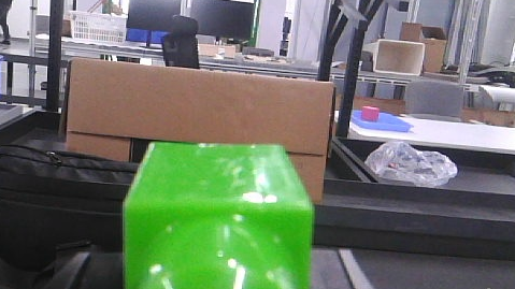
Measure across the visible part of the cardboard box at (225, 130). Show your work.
Real size ≈ 48.9 cm
Opposite edges: (64, 111), (329, 143)
Size in pixels = √((329 - 64)² + (143 - 111)²) = 267 px
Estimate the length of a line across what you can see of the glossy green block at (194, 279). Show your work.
Real size ≈ 3.0 cm
Opposite edges: (124, 279), (310, 279)
Size in pixels = 310 - 124 = 186 px
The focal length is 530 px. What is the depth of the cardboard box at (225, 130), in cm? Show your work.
Depth = focal length × real size / size in pixels = 530 × 48.9 / 267 = 97.1 cm
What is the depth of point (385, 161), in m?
1.388
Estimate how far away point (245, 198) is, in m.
0.086
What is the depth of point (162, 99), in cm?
95.9
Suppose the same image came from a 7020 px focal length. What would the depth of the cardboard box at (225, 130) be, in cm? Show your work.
Depth = focal length × real size / size in pixels = 7020 × 48.9 / 267 = 1285.7 cm
